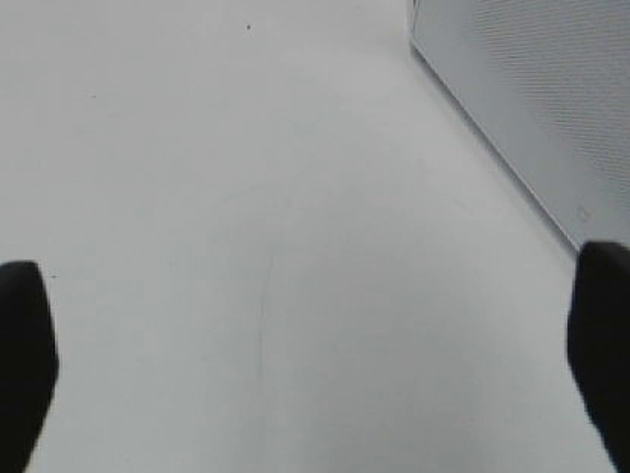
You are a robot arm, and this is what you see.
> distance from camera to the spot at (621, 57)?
The camera is 344 millimeters from the spot at (621, 57).
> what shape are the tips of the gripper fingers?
the tips of the fingers are rounded.
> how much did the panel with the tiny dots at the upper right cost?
can't tell from a photo
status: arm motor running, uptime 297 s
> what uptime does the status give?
the status gives an uptime of 297 s.
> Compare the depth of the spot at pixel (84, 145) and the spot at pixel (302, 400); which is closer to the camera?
The spot at pixel (302, 400) is closer.
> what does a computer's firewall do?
blocks unwanted network traffic
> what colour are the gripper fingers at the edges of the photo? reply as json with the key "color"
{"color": "black"}
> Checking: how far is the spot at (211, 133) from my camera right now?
Depth: 475 millimeters.
